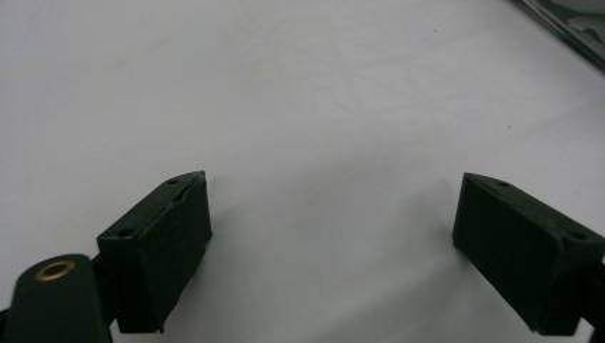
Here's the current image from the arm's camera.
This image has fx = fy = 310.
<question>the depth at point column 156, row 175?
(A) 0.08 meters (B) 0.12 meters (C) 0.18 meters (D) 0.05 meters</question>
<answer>B</answer>
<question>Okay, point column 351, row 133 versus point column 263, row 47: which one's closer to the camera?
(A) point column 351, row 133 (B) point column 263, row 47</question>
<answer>A</answer>
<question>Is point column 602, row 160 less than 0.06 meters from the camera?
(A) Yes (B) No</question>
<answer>B</answer>
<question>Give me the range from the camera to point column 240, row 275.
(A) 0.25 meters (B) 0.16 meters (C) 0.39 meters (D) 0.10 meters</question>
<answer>D</answer>
